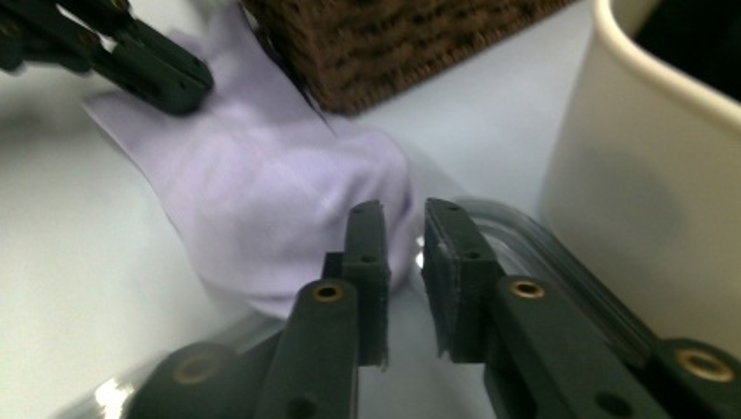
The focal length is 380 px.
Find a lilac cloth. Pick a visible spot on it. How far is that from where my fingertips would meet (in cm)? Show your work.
Where the fingertips would meet: pixel (399, 238), depth: about 11.2 cm
Lilac cloth: pixel (235, 156), depth: about 14.3 cm
Ahead = object depth - fingertip depth = 14.3 - 11.2 = 3.1 cm
Right of the fingertips: about -6.0 cm
Down from the fingertips: about -2.9 cm
Total distance = sqrt(ahead^2 + right^2 + down^2) = sqrt(3.1^2 + (-6.0)^2 + (-2.9)^2) = 7.3 cm
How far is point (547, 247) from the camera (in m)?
0.126
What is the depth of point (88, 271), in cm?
14.8
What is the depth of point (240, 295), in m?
0.123
